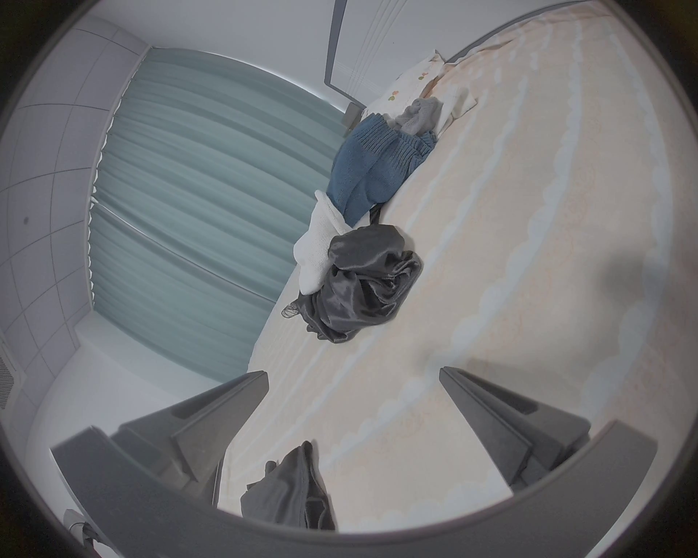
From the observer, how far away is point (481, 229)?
128 mm

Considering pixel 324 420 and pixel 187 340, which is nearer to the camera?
pixel 324 420

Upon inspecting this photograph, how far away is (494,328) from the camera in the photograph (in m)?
0.091

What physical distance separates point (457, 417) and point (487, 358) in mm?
39

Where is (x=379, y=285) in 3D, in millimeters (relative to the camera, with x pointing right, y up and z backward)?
(30, -6, -184)

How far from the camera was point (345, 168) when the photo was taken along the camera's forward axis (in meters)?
0.270

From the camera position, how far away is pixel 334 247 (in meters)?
0.223

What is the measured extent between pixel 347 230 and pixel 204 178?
161.2cm

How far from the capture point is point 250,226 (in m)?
1.407

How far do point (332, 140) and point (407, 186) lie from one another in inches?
53.22

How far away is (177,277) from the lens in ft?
4.702

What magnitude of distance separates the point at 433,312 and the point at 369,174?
0.244 metres

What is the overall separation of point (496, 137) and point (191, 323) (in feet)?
8.097

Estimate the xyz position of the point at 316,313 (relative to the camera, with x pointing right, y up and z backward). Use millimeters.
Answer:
(-46, -49, -269)

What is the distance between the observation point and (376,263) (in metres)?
0.185

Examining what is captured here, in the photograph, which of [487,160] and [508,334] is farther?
[487,160]

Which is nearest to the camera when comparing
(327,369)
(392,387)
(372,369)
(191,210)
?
(392,387)

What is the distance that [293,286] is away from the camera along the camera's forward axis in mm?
870

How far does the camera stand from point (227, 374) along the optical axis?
2.013m

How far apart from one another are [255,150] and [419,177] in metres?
1.465

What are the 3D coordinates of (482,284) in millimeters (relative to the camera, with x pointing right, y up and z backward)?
(90, -3, -111)

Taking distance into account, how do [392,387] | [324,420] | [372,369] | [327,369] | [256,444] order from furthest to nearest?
[256,444] > [327,369] > [324,420] > [372,369] > [392,387]
